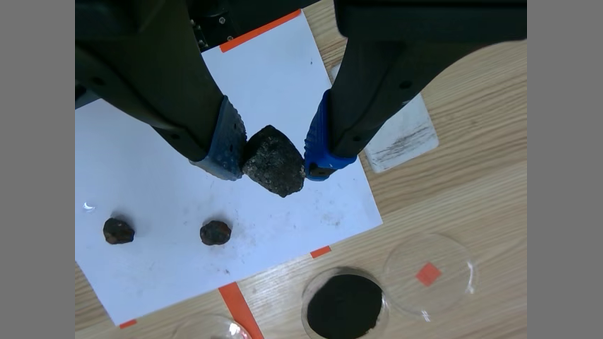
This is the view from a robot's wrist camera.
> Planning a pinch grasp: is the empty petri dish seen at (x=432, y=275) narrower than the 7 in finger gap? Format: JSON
{"result": true}
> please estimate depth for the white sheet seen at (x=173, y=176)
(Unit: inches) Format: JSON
{"result_in": 10.0}
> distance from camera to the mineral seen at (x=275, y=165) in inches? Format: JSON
{"result_in": 5.4}
